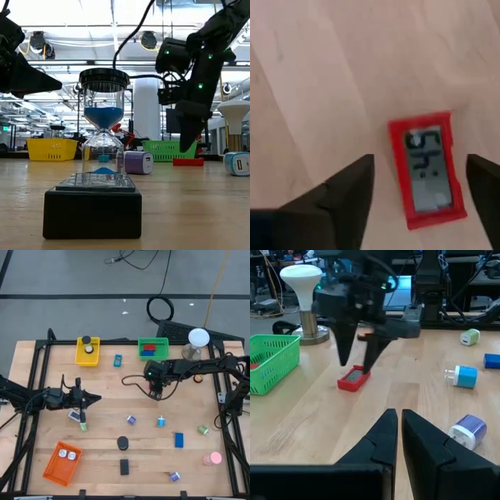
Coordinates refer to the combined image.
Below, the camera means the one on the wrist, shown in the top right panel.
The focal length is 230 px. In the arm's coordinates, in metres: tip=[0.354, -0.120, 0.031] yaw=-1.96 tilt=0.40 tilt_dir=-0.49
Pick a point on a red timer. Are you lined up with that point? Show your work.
Red timer: at (426, 168)
Going straight down, the gripper lands at: (414, 157)
Offset right in the image ≈ 0.007 m
Offset up in the image ≈ -0.007 m
Image right, in the arm's axes = (cos(yaw), sin(yaw)) = (cos(-1.96), sin(-1.96)) = (-0.379, -0.925)
Image up, in the arm's axes = (-sin(yaw), cos(yaw)) = (0.925, -0.379)
Move = offset right × image right + offset up × image up = 0.007 × (-0.379, -0.925) + (-0.007) × (0.925, -0.379) = (-0.009, -0.004) m
Goal = tip + move = (0.354, -0.120) + (-0.009, -0.004) = (0.345, -0.124) m
Length of the move = √((-0.009)² + (-0.004)²) = 0.010 m
Lined up (within 0.02 m)? 0.010 < 0.02, so yes
